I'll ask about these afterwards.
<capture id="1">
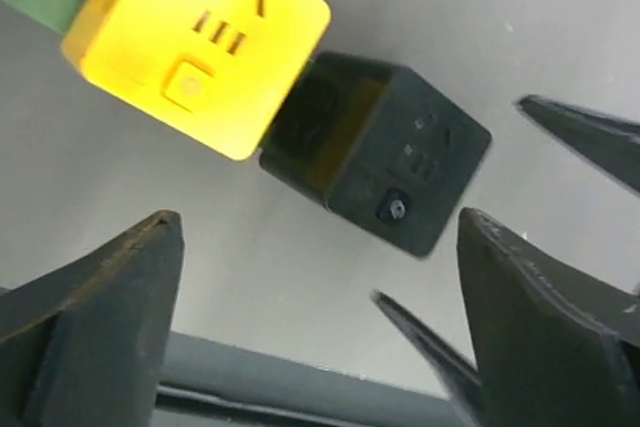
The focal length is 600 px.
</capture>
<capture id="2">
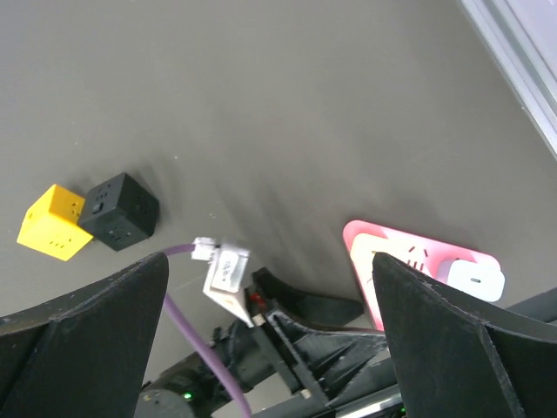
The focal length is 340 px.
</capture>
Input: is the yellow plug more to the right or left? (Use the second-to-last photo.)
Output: left
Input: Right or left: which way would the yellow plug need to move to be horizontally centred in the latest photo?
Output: right
